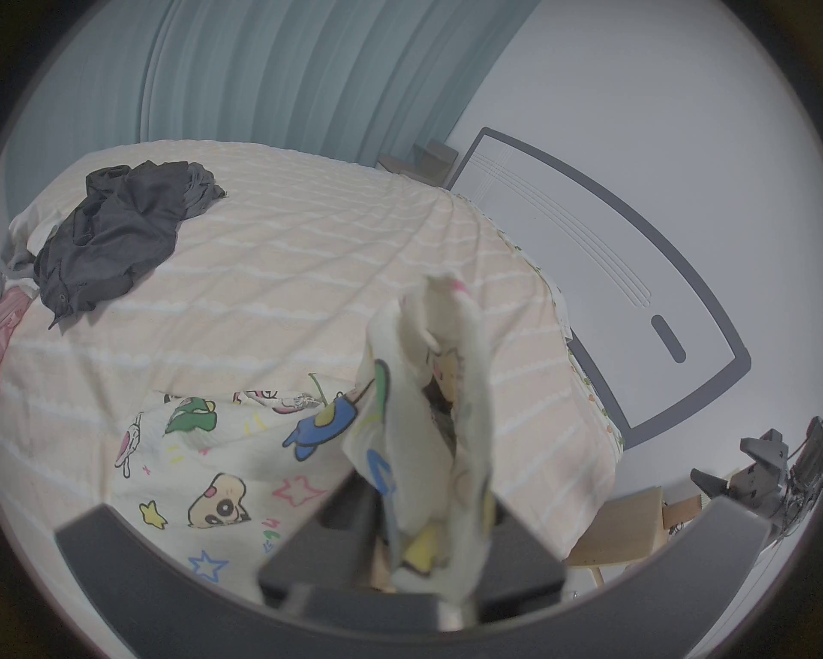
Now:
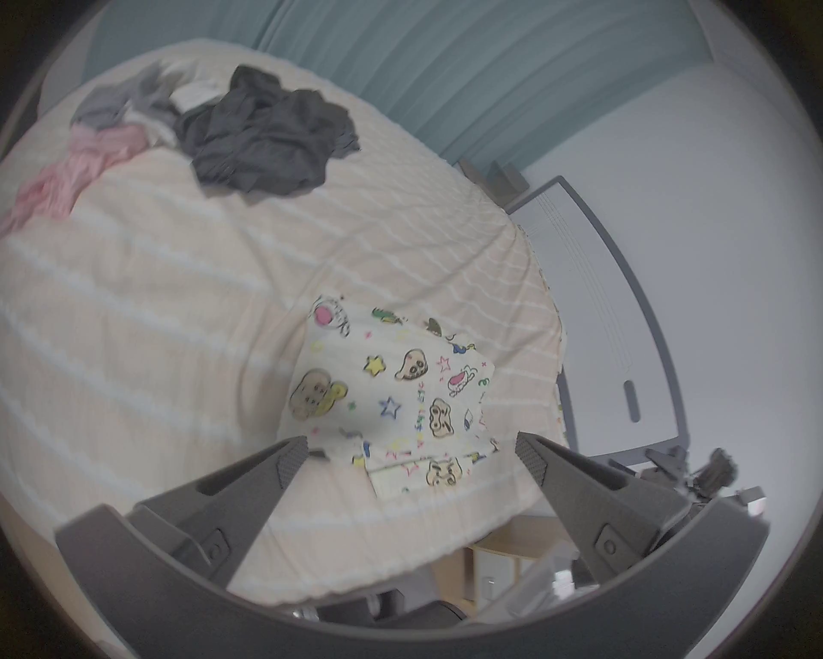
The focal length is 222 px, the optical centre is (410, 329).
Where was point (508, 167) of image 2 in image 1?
[431, 144]
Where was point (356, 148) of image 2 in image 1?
[220, 194]
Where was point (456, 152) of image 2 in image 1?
[372, 153]
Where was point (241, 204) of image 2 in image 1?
[86, 326]
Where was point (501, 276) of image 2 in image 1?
[447, 258]
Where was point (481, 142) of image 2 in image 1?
[391, 131]
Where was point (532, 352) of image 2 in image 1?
[522, 338]
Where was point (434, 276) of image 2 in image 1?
[330, 302]
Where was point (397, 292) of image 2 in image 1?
[261, 353]
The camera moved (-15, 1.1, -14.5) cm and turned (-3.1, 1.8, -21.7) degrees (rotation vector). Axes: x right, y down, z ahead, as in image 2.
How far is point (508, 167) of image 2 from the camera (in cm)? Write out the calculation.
Match in image 1: (431, 144)
Lens distortion: too large to triangulate
Depth by eye ~ 127.3 cm
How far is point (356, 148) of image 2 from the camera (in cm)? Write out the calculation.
Match in image 1: (220, 194)
Lens distortion: too large to triangulate
Depth by eye ~ 46.3 cm
